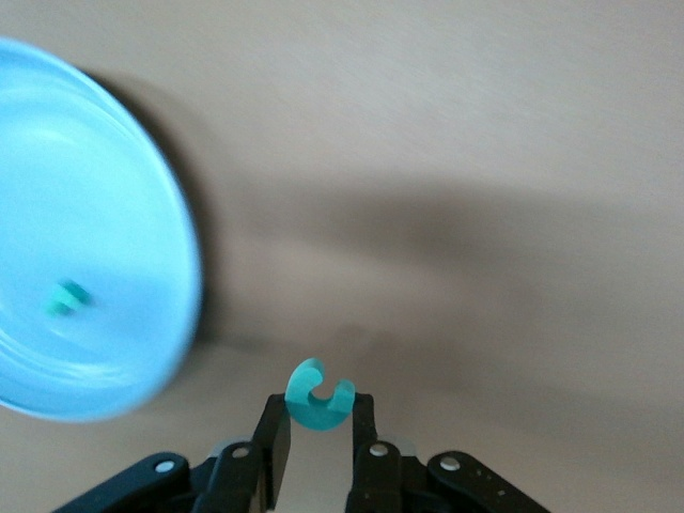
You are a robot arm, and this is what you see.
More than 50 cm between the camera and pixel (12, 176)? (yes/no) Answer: No
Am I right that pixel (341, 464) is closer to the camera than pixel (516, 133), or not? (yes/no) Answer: No
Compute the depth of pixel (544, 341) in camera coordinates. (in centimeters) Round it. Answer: About 20 cm
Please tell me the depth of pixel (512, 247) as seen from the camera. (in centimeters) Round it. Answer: About 19 cm
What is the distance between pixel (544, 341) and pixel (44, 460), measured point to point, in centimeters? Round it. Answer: About 33 cm
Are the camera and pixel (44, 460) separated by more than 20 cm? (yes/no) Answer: Yes
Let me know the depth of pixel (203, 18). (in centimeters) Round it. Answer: About 19 cm
